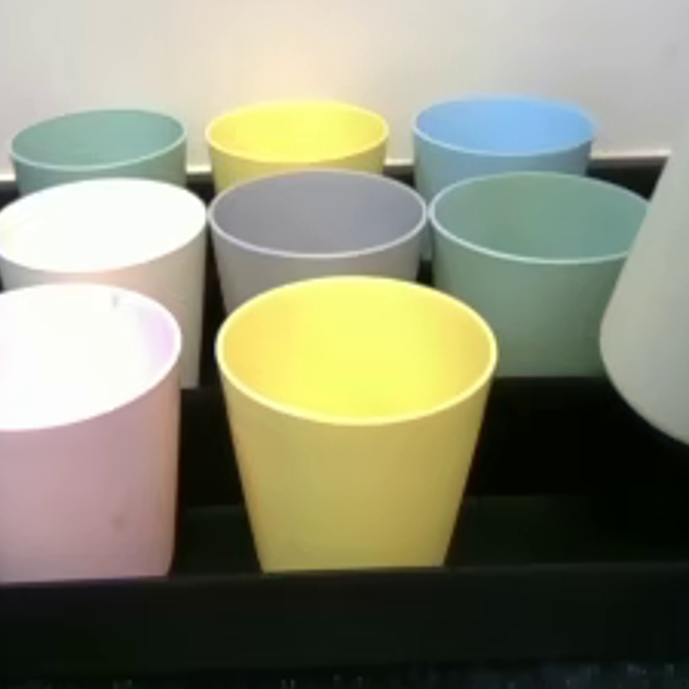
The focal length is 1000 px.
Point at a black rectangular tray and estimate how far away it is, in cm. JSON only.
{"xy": [586, 534], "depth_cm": 32.8}
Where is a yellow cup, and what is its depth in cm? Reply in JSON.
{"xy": [356, 356], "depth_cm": 30.5}
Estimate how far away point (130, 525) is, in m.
0.28
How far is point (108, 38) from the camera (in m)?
0.48
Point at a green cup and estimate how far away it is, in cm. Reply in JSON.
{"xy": [534, 228], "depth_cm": 40.4}
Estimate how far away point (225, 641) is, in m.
0.28
